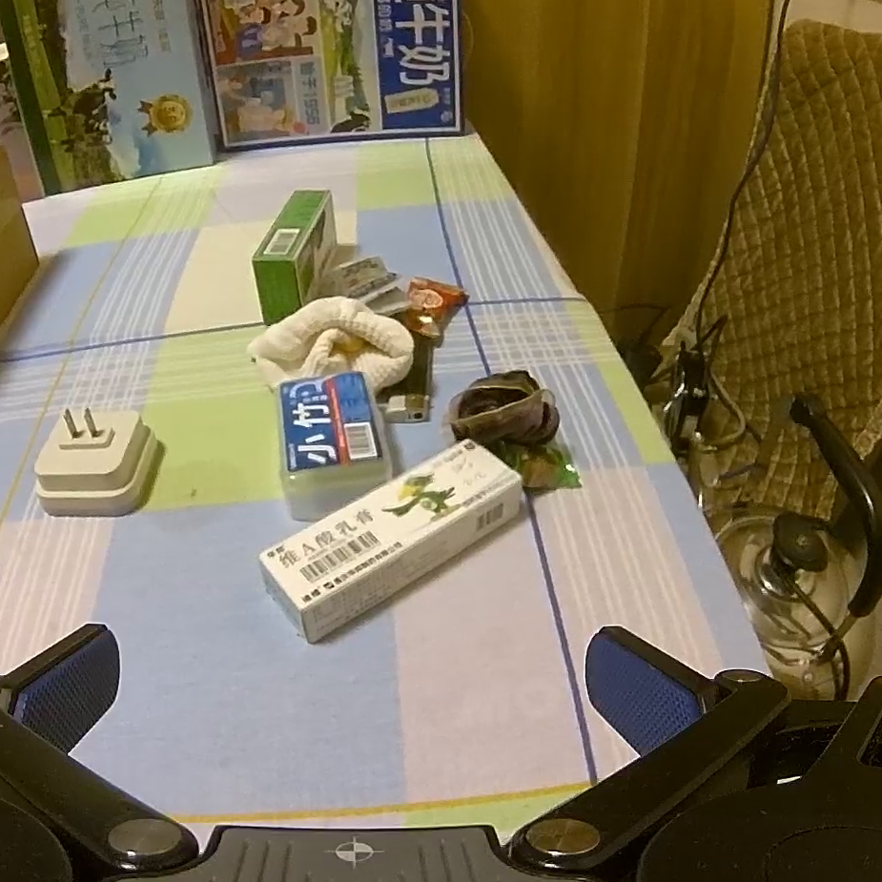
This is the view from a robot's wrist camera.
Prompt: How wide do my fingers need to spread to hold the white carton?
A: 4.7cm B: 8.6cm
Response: A

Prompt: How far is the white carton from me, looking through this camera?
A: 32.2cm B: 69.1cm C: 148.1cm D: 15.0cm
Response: A

